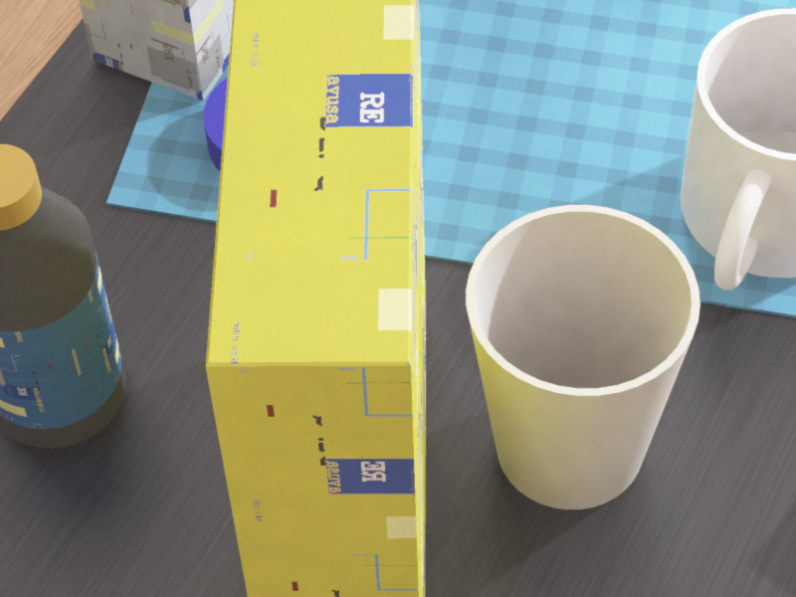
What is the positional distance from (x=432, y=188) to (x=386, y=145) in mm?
339

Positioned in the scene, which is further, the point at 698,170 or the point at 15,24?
the point at 15,24

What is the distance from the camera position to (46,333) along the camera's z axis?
0.78m

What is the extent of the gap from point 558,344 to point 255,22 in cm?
27.0

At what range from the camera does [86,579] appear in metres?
0.81

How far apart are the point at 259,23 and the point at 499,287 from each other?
0.21 m

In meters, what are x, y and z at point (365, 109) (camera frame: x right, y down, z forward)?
(-0.009, -0.054, 0.588)

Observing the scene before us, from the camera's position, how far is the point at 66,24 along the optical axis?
2.17m

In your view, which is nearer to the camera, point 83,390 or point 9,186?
point 9,186

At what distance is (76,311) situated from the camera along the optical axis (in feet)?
2.58

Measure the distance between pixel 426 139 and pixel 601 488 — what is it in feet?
0.67

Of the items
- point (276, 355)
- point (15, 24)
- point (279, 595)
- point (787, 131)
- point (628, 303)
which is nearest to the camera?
point (276, 355)

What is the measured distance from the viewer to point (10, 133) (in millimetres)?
945

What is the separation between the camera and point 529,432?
77.2cm

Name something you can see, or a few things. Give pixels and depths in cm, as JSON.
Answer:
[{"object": "cup", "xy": [578, 332], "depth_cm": 83.0}]

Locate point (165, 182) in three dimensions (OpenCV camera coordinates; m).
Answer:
(-0.104, -0.052, 0.924)

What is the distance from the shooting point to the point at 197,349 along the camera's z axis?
2.868 ft

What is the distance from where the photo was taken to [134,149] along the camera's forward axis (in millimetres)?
936
